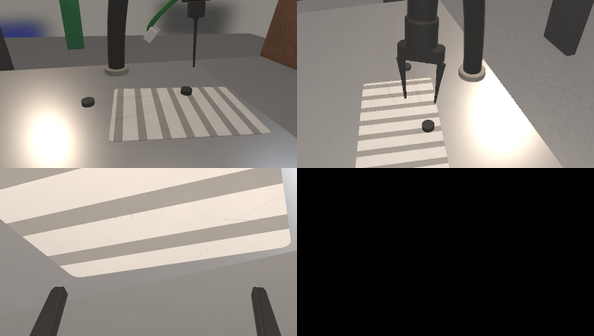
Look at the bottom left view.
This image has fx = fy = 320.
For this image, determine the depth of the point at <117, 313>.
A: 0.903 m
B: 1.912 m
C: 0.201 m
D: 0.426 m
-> D: 0.426 m
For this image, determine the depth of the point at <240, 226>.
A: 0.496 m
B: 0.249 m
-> B: 0.249 m
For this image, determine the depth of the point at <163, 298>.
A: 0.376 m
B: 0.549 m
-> A: 0.376 m
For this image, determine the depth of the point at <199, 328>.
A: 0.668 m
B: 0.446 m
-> B: 0.446 m
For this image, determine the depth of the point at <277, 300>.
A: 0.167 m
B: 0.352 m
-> B: 0.352 m
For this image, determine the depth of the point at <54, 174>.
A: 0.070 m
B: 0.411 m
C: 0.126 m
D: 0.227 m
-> D: 0.227 m
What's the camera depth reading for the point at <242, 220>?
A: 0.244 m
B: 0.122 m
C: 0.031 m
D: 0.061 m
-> A: 0.244 m
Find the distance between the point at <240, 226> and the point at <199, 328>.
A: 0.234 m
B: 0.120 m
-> A: 0.234 m
